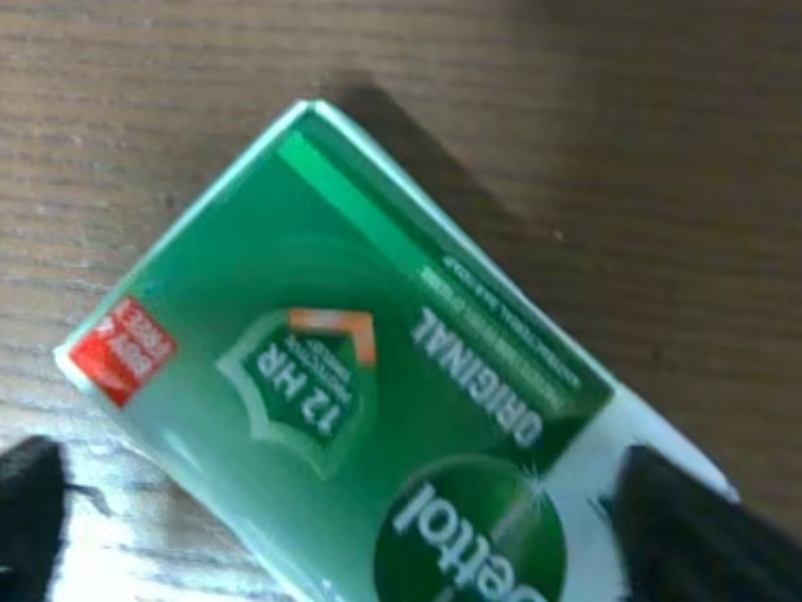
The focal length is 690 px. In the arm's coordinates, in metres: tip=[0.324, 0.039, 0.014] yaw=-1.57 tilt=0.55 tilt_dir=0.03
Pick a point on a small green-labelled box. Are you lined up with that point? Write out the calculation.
Small green-labelled box: pixel (318, 355)
Spot straight below the gripper: (331, 501)
Error right in the picture ~ -0.002 m
Error up in the picture ~ 0.019 m
Picture right, in the arm's axes = (cos(yaw), sin(yaw)) = (cos(-1.57), sin(-1.57)) = (0.001, -1.000)
Picture up, in the arm's axes = (-sin(yaw), cos(yaw)) = (1.000, 0.001)
Move = error right * picture right + error up * picture up = -0.002 * (0.001, -1.000) + 0.019 * (1.000, 0.001) = (0.019, 0.002) m
New position = tip + move = (0.324, 0.039) + (0.019, 0.002) = (0.343, 0.041) m
Length of the move = sqrt(0.019**2 + 0.002**2) = 0.019 m
Lined up (within 0.02 m)? 0.019 < 0.02, so yes
